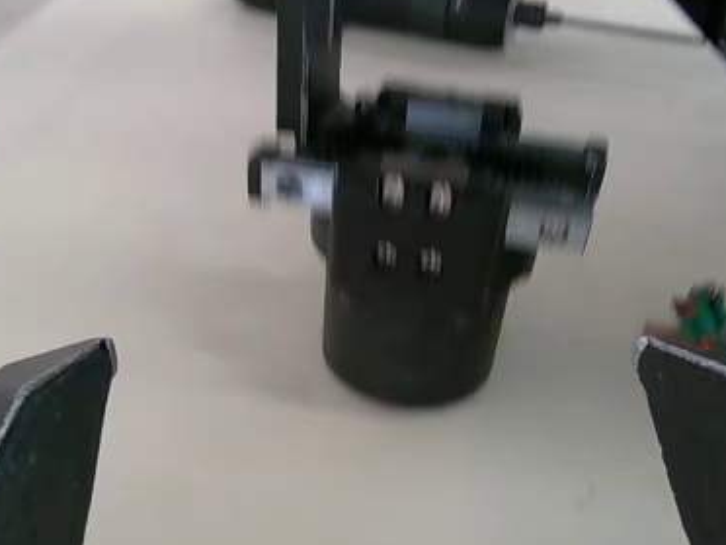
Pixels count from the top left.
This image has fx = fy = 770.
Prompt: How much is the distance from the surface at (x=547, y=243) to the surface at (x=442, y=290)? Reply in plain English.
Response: Estimated: 25 mm.

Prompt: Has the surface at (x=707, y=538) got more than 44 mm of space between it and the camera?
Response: yep

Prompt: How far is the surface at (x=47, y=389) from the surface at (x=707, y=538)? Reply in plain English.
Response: It comes to 73 mm.

